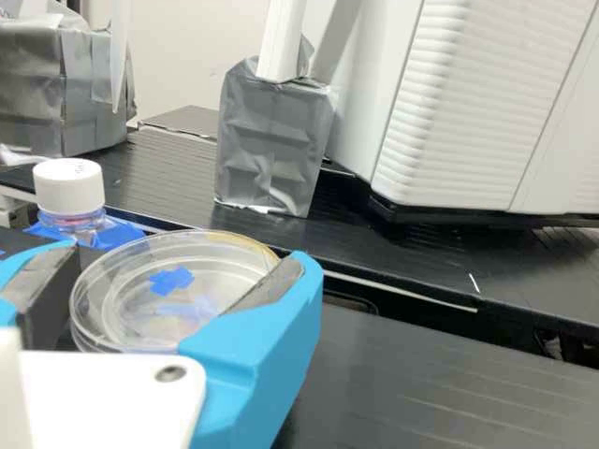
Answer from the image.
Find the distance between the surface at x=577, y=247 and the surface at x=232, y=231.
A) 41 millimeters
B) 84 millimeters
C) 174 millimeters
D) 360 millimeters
D

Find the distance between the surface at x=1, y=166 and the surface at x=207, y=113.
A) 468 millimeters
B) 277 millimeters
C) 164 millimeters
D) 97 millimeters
A

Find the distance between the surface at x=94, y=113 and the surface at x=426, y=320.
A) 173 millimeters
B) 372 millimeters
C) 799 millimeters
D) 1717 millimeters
B

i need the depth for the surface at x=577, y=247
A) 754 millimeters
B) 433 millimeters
B

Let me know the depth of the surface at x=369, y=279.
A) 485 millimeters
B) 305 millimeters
B

